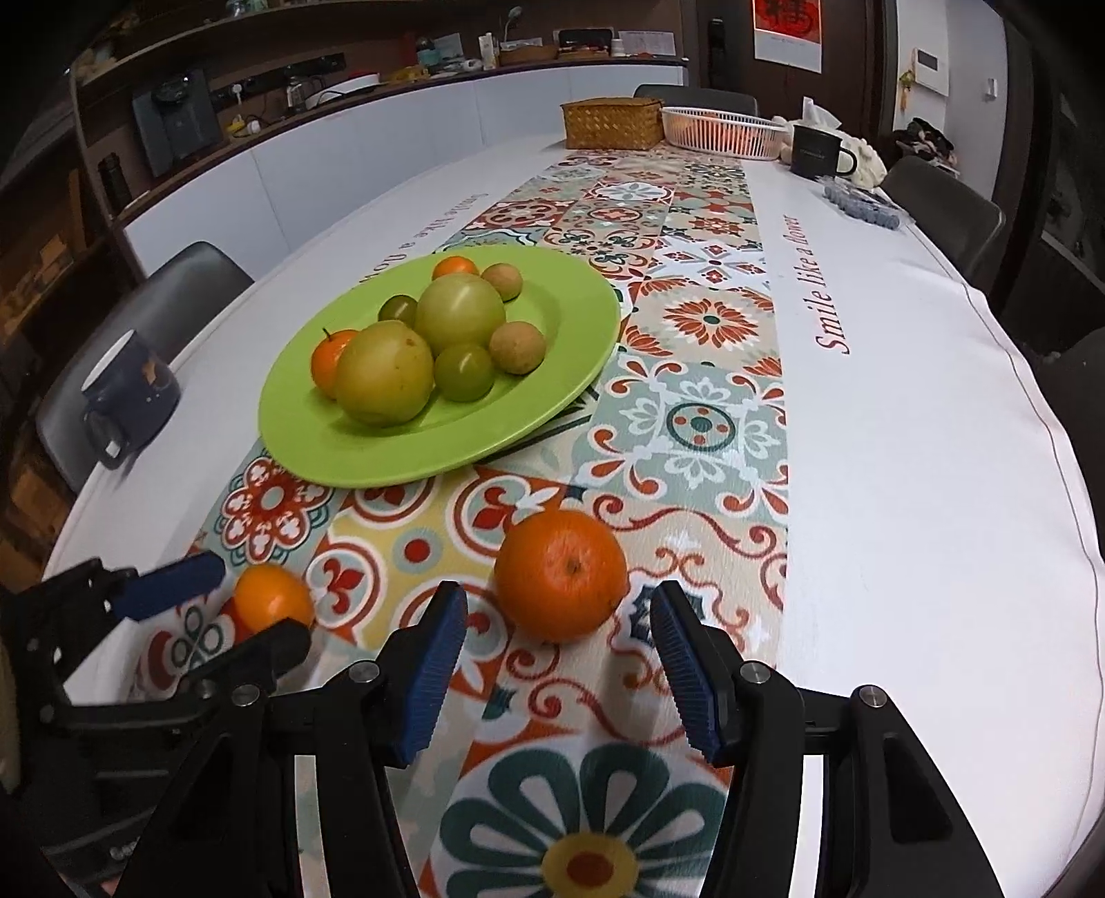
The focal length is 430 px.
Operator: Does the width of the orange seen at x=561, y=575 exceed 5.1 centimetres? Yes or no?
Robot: No.
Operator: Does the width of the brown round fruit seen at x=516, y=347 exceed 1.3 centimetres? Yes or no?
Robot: Yes.
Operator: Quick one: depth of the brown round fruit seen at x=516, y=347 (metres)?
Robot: Around 0.19 metres.
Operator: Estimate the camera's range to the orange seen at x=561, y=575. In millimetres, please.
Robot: I'd estimate 117 millimetres.
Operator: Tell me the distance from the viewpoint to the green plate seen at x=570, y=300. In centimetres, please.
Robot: That's 23 centimetres.
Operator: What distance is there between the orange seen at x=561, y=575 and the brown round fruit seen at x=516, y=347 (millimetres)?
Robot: Just about 116 millimetres.
